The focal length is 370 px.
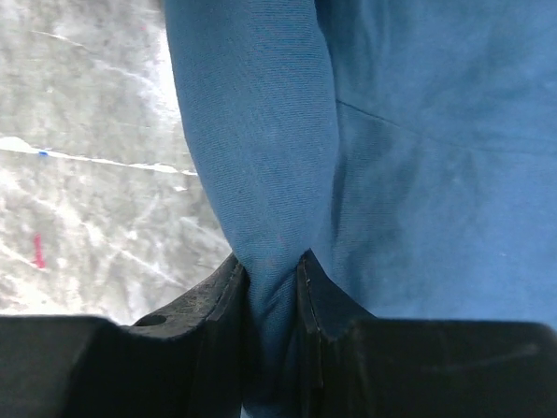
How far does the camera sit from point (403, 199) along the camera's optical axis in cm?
16.5

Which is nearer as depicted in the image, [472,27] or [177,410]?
[177,410]

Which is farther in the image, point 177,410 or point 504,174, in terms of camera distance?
point 504,174

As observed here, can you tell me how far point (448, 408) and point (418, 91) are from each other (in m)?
0.15

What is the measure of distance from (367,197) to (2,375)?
14.9 centimetres

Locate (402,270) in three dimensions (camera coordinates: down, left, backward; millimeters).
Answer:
(29, -59, -173)

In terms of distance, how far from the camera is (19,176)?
0.562ft

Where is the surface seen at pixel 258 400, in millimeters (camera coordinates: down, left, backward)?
(58, 6, -110)

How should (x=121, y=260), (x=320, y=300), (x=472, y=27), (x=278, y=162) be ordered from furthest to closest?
1. (x=121, y=260)
2. (x=472, y=27)
3. (x=278, y=162)
4. (x=320, y=300)

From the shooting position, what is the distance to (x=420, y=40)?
15.4 cm

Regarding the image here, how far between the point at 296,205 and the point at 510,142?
0.11 metres

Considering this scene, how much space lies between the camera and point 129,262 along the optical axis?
17.7 centimetres

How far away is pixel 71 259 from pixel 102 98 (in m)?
0.08

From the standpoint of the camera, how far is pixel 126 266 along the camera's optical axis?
6.96 inches

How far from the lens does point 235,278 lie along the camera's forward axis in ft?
0.34

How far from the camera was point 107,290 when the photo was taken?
0.586 feet

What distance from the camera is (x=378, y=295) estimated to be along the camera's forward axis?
17.5 centimetres

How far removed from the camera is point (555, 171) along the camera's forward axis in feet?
0.55

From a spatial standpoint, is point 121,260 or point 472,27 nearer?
point 472,27

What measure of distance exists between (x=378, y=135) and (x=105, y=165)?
12.5 cm

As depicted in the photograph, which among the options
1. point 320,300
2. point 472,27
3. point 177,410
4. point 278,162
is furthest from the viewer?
point 472,27

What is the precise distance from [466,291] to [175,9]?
17.7 cm

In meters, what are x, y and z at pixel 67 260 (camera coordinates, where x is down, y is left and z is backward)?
(0.024, 0.100, -0.177)
